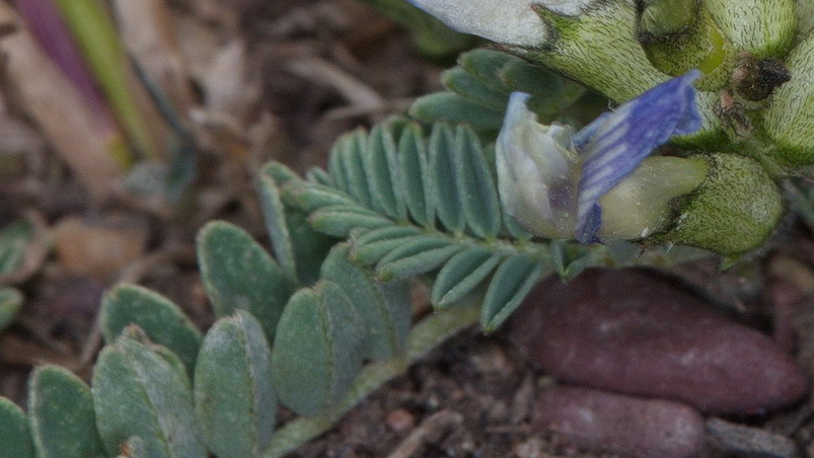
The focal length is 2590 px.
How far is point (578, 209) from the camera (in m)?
0.114
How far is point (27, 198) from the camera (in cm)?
14.5
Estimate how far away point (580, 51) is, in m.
0.120
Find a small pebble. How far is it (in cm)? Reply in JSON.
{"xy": [653, 346], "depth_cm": 12.9}
